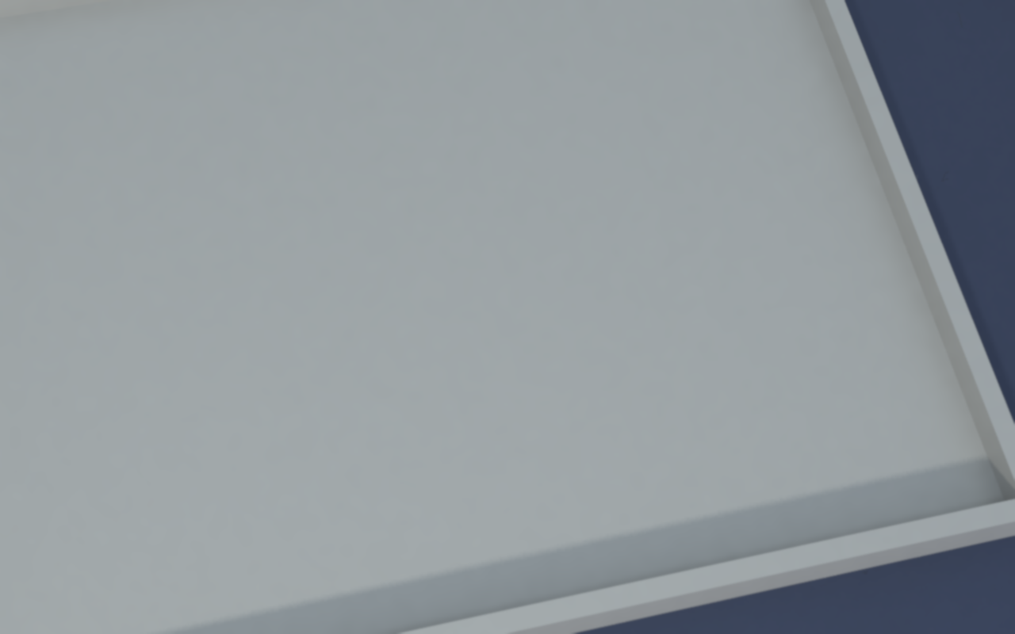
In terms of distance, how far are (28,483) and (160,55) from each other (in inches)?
4.50

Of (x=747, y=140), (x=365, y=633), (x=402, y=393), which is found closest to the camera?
(x=365, y=633)

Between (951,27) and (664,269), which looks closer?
(664,269)

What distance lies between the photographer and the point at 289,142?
39.5 centimetres

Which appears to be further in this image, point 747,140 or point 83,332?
point 747,140

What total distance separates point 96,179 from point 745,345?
15.8 centimetres

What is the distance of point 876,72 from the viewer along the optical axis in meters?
0.416

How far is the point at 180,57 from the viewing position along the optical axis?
0.405m

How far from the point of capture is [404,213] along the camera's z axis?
1.273 feet

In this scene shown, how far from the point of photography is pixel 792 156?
1.313 feet

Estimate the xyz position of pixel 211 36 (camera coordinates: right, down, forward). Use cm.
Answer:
(-7.4, -7.0, 40.8)

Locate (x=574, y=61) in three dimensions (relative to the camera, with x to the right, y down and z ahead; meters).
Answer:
(0.017, -0.064, 0.410)

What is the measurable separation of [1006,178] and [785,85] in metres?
0.059

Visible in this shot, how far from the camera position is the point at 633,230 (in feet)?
1.276

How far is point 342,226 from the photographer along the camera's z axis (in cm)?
38.6

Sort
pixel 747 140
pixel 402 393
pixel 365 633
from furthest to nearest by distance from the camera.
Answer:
pixel 747 140 → pixel 402 393 → pixel 365 633

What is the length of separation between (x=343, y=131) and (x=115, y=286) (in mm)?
67

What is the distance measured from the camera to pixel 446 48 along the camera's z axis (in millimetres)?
410

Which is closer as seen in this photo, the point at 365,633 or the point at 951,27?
the point at 365,633

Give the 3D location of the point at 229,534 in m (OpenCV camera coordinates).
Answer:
(-0.060, 0.047, 0.351)

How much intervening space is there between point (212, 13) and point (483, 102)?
0.073 meters

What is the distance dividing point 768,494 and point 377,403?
0.089 meters

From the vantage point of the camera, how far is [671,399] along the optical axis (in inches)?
14.55
